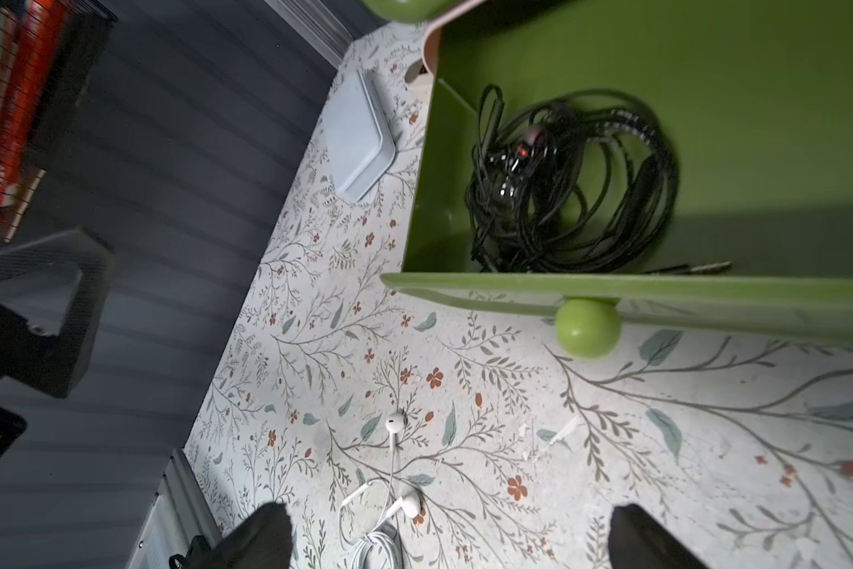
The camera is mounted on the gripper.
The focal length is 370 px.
Seen from the wrist camera, the pale green knob is offset from the fingertips by 4.7 cm right.
The pale green knob has a depth from the camera of 13.2 cm.
For the arm to point straight at the pale green knob, its up/down shift in the gripper's own frame is 2.7 cm up.
